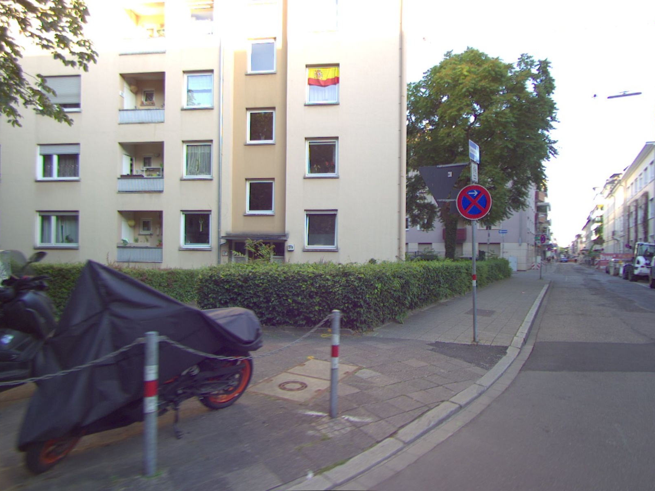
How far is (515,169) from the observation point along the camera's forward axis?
23640 millimetres

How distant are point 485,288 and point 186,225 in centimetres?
1340

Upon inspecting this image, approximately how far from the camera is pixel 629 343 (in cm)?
696

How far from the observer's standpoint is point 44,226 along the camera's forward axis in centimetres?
1793

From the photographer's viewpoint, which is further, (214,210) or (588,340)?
(214,210)

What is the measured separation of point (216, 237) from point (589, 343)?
1306cm

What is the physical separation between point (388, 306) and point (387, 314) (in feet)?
0.70

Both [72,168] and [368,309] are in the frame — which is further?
[72,168]

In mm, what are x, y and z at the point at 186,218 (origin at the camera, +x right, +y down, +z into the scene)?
(-6402, -1197, 18390)

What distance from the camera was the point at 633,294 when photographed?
1531 cm

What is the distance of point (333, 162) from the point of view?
52.3ft

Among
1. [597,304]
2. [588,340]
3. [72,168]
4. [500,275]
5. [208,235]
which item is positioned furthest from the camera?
[500,275]

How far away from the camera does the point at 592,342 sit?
7151mm

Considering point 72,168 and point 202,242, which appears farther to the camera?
point 72,168

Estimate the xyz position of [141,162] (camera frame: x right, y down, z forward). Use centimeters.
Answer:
(-842, -360, 1834)

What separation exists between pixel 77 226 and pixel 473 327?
1644 cm

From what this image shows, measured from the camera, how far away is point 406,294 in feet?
31.1

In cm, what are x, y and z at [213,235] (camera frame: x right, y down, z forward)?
(-464, -41, 1644)

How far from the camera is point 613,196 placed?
69.5 metres

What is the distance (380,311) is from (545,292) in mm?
11655

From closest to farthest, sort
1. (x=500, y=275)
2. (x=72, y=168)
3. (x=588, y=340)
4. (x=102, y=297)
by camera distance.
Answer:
1. (x=102, y=297)
2. (x=588, y=340)
3. (x=72, y=168)
4. (x=500, y=275)

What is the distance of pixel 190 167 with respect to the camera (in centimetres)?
1685

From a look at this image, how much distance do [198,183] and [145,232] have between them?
3.78 m
